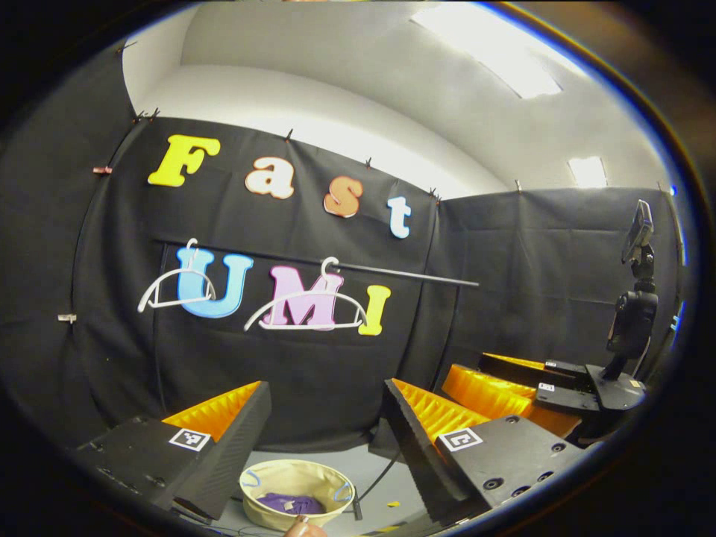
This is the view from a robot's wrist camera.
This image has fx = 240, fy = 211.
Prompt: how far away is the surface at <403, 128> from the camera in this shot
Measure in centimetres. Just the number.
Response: 173.3

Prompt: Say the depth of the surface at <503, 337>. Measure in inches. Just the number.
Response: 37.2

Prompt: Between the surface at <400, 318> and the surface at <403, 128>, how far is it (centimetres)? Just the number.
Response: 176.3

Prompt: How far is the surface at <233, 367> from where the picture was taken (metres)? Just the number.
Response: 0.887

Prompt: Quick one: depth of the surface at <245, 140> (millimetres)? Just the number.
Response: 944

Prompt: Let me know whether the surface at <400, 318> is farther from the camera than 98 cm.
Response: yes

